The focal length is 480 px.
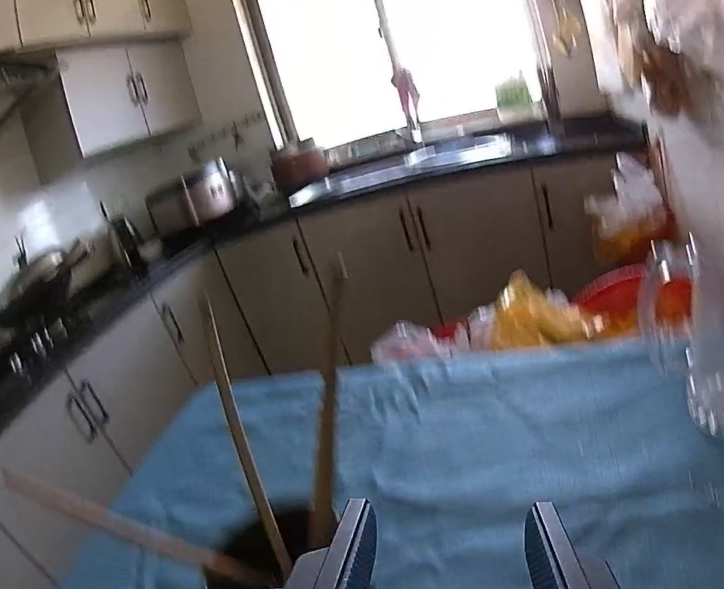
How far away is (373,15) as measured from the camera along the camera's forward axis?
1.770m

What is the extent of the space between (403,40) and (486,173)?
35.16 inches

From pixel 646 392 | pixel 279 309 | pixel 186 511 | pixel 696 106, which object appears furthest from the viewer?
pixel 279 309

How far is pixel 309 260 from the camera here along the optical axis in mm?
1577

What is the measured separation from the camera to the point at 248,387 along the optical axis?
1.991ft

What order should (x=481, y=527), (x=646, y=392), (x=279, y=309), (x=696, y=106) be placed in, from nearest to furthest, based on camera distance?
1. (x=481, y=527)
2. (x=646, y=392)
3. (x=696, y=106)
4. (x=279, y=309)

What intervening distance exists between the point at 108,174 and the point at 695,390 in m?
2.183

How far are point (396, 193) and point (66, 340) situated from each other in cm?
102.5

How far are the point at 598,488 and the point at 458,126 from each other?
1756 millimetres

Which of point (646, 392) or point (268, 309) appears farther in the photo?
point (268, 309)

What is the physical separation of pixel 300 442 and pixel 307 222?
44.63 inches

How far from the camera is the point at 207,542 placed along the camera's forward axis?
364mm

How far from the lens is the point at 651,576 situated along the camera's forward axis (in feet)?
0.679

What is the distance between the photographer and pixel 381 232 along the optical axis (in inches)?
57.45

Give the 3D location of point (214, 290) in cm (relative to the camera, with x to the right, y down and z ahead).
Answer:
(-52.3, -3.0, 164.2)

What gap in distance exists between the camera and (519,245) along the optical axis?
4.406ft

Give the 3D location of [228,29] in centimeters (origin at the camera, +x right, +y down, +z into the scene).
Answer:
(-64.1, -120.8, 185.0)

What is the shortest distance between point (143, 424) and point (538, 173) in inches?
51.35

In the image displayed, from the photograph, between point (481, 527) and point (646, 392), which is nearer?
point (481, 527)

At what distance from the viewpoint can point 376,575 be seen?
0.285 m

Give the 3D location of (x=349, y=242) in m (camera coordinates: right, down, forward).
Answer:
(-0.042, -0.164, 1.509)

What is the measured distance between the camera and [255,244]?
1.611 meters

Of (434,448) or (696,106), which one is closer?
(434,448)
